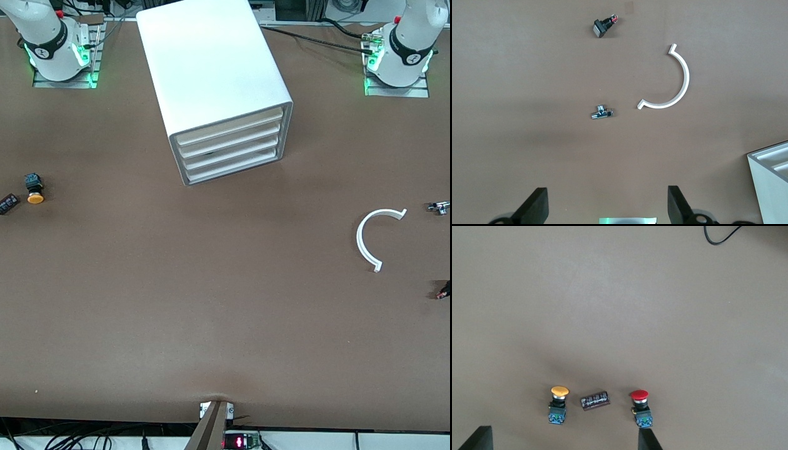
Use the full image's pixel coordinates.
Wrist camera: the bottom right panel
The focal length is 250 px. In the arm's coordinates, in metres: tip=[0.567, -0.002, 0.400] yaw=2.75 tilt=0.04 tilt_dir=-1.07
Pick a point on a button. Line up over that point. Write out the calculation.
Button: pixel (640, 396)
Spot straight below the gripper: (583, 353)
Offset right in the image: about 0.124 m
Offset up in the image: about -0.095 m
Image right, in the arm's axes = (cos(yaw), sin(yaw)) = (cos(2.75), sin(2.75)) = (-0.924, 0.382)
Image up, in the arm's axes = (-sin(yaw), cos(yaw)) = (-0.382, -0.924)
Move = offset right * image right + offset up * image up = 0.124 * (-0.924, 0.382) + (-0.095) * (-0.382, -0.924) = (-0.078, 0.135) m
New position = tip + move = (0.567, -0.002) + (-0.078, 0.135) = (0.489, 0.133) m
Length of the move = sqrt((-0.078)^2 + 0.135^2) = 0.156 m
Already lined up (within 0.02 m)? 0.156 >= 0.02, so no
